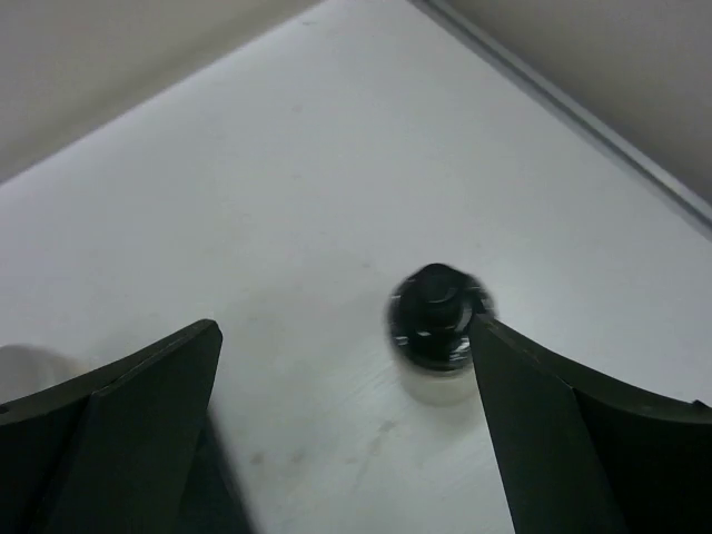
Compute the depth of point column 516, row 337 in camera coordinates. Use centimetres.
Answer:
roughly 11.7 centimeters
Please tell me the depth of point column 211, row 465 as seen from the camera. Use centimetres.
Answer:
roughly 32.5 centimeters
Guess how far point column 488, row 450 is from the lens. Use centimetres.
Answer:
roughly 29.8 centimeters
